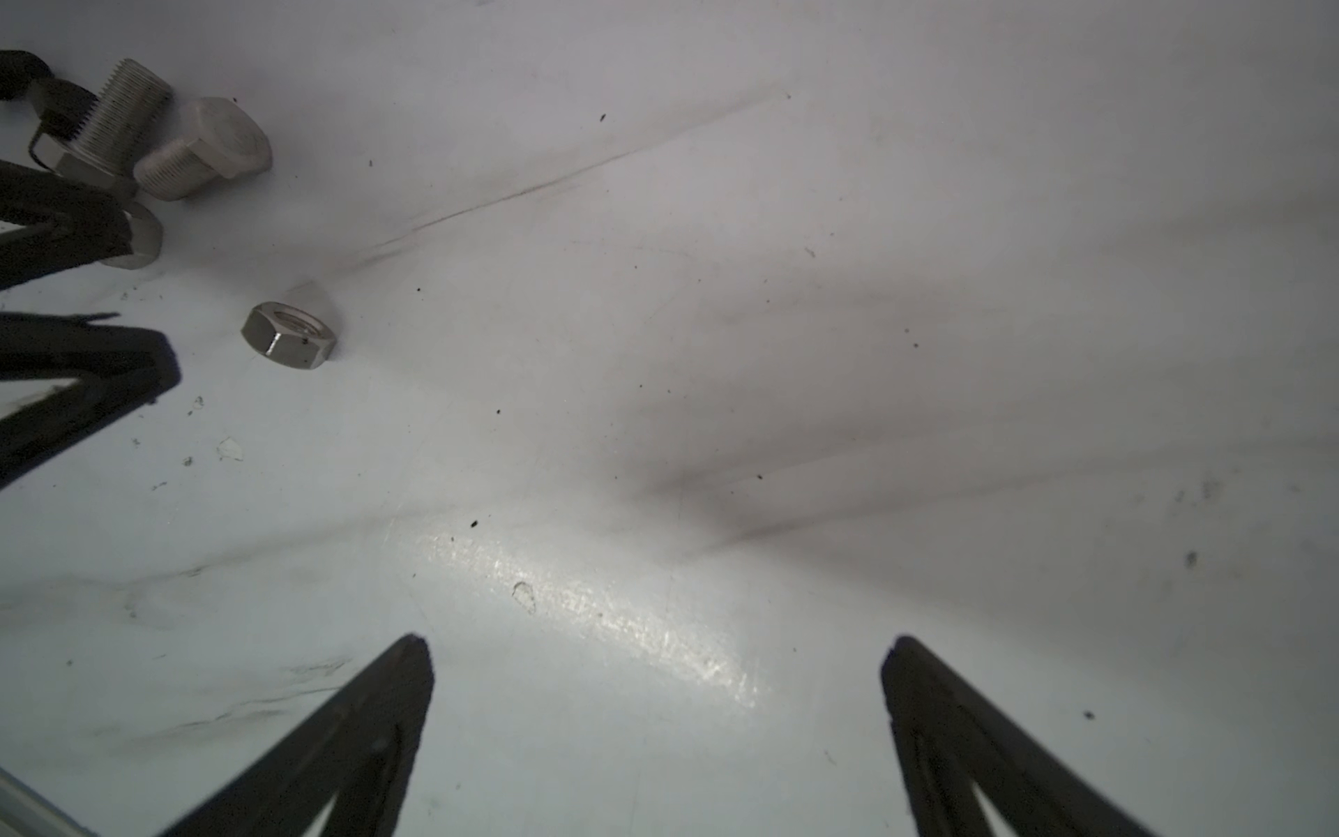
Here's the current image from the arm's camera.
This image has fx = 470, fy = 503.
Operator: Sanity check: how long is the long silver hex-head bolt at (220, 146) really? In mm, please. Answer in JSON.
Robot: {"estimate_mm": 51}
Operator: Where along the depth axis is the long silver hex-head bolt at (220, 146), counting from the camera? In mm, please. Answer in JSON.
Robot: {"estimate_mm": 167}
